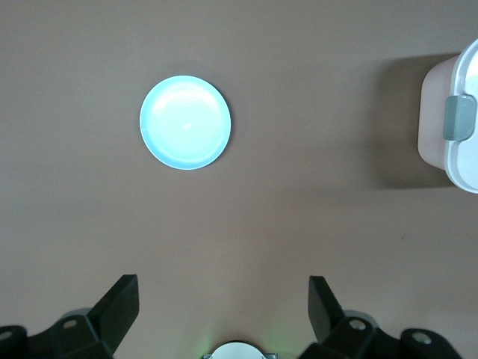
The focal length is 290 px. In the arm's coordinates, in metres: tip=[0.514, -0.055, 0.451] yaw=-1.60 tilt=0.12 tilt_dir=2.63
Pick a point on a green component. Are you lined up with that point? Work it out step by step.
Green component: pixel (460, 112)
Spot straight below the gripper: (248, 170)
Gap right in the image ~ 0.313 m
Gap up in the image ~ 0.105 m
Image right, in the arm's axes = (cos(yaw), sin(yaw)) = (cos(-1.60), sin(-1.60)) = (-0.029, -1.000)
Image up, in the arm's axes = (-sin(yaw), cos(yaw)) = (1.000, -0.029)
Move = gap right * image right + gap up * image up = 0.313 * (-0.029, -1.000) + 0.105 * (1.000, -0.029) = (0.096, -0.316) m
New position = tip + move = (0.514, -0.055) + (0.096, -0.316) = (0.610, -0.371) m
Distance to move = sqrt(0.096**2 + (-0.316)**2) = 0.330 m
Lined up (within 0.02 m)? 0.330 >= 0.02, so no
